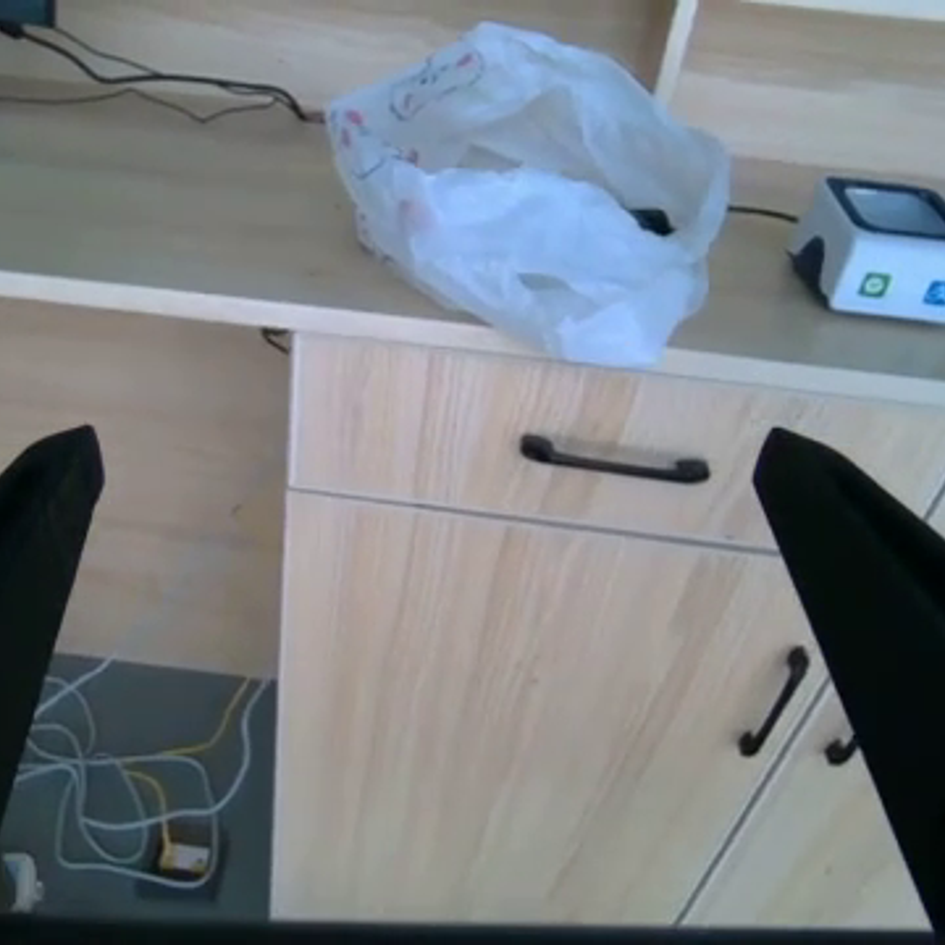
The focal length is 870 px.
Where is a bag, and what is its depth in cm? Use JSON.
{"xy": [531, 182], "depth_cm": 47.5}
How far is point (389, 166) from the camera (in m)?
0.487
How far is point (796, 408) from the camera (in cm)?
54.8
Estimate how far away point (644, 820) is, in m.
0.816
